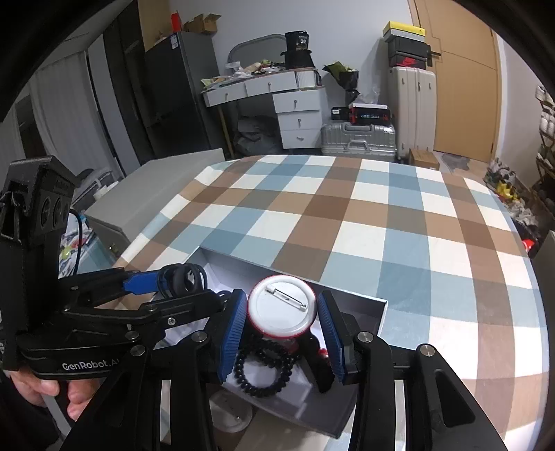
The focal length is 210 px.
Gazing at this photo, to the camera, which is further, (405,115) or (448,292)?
(405,115)

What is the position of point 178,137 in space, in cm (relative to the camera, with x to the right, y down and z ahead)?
(-104.0, -102.1, 176.9)

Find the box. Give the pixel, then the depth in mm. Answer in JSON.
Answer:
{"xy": [347, 298], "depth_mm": 147}

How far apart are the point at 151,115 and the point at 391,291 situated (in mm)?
2516

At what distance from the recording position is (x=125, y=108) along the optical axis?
165.5cm

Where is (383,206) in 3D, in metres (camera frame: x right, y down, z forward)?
(0.160, -0.055, 0.314)

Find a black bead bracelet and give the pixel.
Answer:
(264,371)

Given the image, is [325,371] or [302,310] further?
[325,371]

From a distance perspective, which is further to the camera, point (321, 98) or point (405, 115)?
point (321, 98)

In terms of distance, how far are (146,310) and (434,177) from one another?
51.2cm

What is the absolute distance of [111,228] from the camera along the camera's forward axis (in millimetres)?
369

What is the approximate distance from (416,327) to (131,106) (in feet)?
9.427

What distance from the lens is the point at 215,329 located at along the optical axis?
0.082 metres

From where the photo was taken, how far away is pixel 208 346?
0.072 metres

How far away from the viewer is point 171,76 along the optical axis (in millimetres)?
1277

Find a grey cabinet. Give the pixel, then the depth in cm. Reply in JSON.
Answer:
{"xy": [156, 194], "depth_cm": 39.3}

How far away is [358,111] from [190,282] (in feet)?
4.234

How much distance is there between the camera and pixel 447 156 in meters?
1.420

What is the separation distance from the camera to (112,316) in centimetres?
8.0

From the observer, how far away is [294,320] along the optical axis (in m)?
0.116
